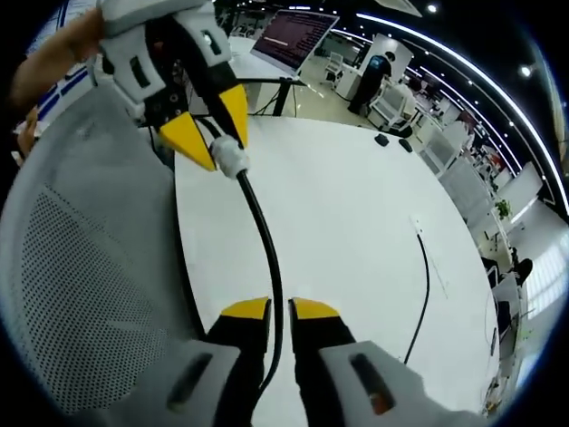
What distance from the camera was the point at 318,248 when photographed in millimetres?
331

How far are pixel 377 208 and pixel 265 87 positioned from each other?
183.5cm

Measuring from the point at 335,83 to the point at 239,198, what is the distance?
437.2cm

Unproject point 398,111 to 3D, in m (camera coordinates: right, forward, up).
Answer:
(1.488, 1.918, 1.330)

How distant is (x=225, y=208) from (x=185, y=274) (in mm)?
130

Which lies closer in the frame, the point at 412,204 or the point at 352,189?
the point at 352,189

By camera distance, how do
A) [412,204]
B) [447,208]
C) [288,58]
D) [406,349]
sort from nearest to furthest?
[406,349], [288,58], [412,204], [447,208]

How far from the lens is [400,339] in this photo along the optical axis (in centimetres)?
26.4

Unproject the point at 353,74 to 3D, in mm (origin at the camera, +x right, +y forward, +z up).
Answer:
(1365, 2845, 2723)

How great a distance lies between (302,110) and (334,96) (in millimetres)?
1528

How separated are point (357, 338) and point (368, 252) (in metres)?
0.176

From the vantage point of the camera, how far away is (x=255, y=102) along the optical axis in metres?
1.793

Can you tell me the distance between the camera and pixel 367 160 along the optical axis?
582 millimetres

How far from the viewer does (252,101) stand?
1.818 m

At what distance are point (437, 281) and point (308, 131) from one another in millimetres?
591

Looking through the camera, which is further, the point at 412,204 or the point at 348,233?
the point at 412,204

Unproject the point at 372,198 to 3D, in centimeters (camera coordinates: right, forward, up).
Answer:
(23.4, 46.8, 4.1)

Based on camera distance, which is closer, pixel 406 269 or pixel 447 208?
pixel 406 269

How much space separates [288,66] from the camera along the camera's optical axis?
435 mm

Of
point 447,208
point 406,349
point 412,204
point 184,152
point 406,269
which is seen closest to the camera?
point 184,152

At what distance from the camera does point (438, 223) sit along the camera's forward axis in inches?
21.12

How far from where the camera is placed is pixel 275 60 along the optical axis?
45.9 cm

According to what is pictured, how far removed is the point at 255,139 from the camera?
457mm
